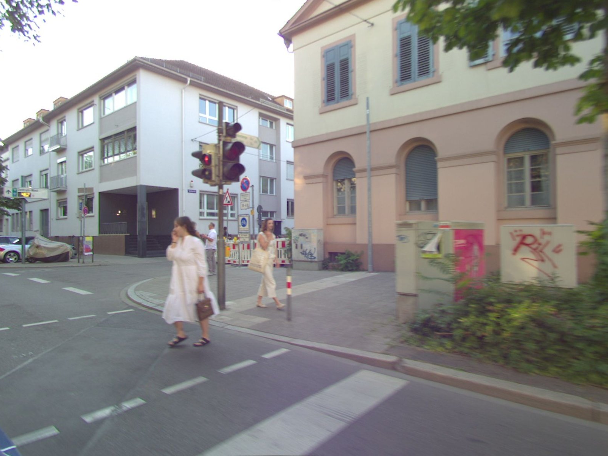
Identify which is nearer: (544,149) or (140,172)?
(544,149)

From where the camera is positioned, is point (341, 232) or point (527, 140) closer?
point (527, 140)

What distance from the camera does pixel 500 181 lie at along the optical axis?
1022 cm

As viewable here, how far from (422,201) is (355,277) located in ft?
9.99

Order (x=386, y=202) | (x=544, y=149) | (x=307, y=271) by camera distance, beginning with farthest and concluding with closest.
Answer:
(x=307, y=271) > (x=386, y=202) > (x=544, y=149)

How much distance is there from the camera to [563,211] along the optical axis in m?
9.19

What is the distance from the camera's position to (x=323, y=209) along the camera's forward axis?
13.3 m

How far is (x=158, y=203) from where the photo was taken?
24.1 metres

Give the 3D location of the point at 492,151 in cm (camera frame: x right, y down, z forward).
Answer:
(484, -191, 1011)

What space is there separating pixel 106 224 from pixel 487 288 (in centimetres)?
2489

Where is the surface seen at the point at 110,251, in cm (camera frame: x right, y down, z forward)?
(-1205, 142, 2283)

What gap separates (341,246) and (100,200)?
725 inches

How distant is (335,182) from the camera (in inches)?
531

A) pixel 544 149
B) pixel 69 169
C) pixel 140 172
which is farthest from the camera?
pixel 69 169

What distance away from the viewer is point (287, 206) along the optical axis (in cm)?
3069

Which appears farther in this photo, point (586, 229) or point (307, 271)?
point (307, 271)

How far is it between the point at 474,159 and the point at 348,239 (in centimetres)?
451

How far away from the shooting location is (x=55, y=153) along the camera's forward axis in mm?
27670

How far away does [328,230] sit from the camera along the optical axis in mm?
13408

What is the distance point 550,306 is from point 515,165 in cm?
688

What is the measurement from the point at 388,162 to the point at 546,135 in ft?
13.0

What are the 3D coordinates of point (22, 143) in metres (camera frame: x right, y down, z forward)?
(-26.94, -7.85, 34.53)

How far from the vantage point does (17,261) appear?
1863 centimetres
